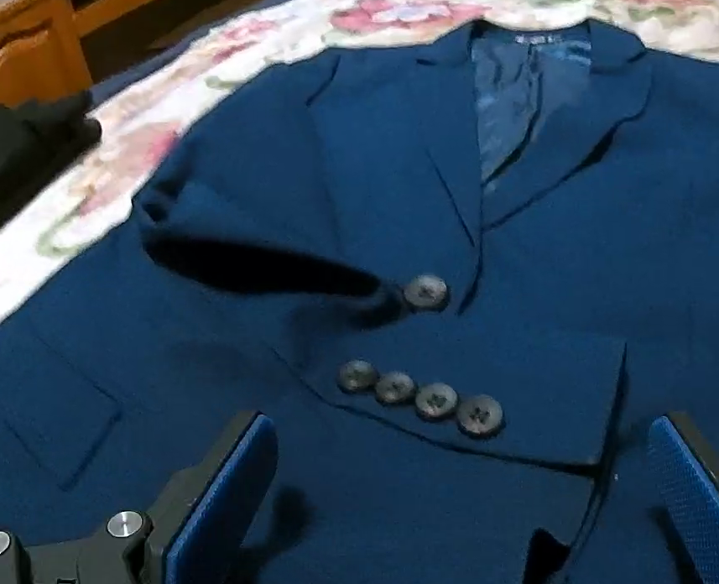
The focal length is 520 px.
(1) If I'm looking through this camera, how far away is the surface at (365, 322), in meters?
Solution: 0.176 m
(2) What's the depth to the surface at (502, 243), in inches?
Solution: 7.8 in
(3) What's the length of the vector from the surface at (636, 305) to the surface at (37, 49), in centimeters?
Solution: 140.4 cm
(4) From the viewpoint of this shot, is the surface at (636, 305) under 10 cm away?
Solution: no
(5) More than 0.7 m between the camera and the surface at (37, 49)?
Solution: yes
